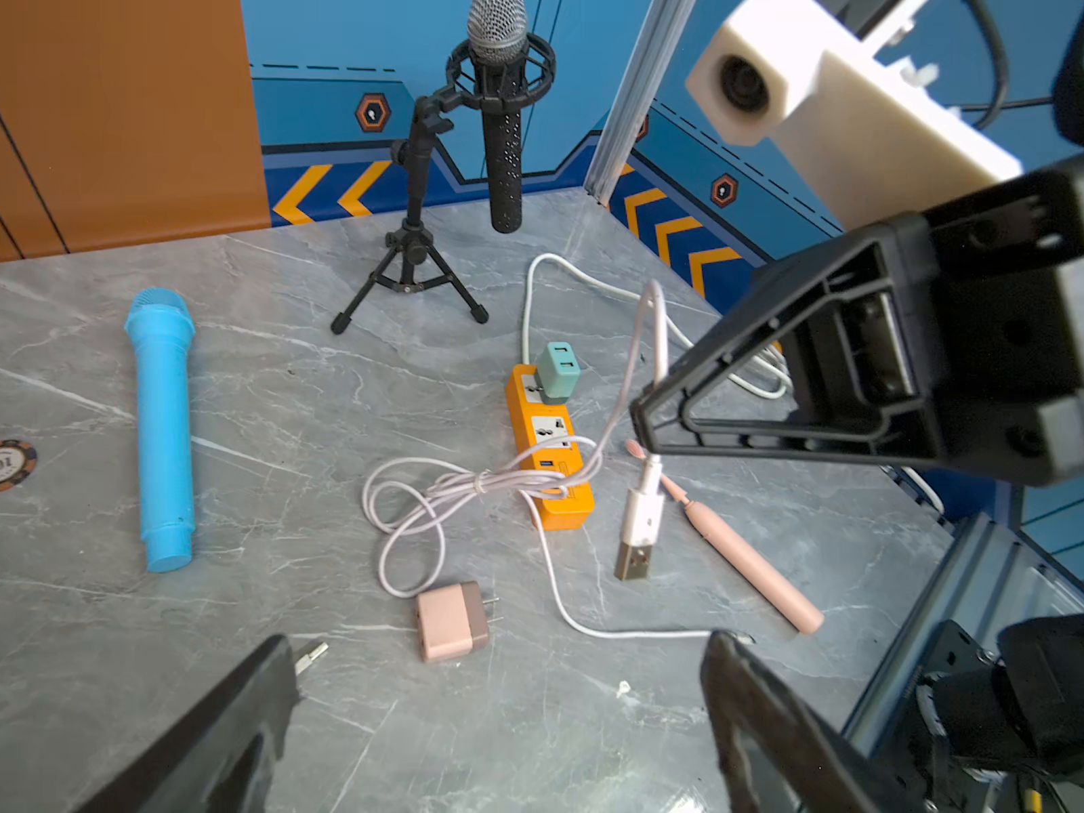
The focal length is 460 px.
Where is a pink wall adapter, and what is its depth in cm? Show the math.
Location: (452, 624)
Edge pixels: (418, 629), (485, 613)
Span in pixels = √((485 - 418)² + (629 - 613)²) = 69 px
Real span ≈ 4.7 cm
Distance = focal length × real span / span in pixels = 460 × 4.7 / 69 = 31.3 cm
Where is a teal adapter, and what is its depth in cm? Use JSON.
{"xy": [557, 370], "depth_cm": 42.3}
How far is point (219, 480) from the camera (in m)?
0.360
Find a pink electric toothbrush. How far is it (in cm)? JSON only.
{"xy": [744, 564], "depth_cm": 41.8}
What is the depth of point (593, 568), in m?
0.397
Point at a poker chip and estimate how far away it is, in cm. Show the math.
Location: (2, 465)
Edge pixels: (3, 440), (3, 491)
Span in pixels = 491 - 440 = 51 px
Real span ≈ 3.7 cm
Distance = focal length × real span / span in pixels = 460 × 3.7 / 51 = 33.4 cm
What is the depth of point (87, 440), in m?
0.352
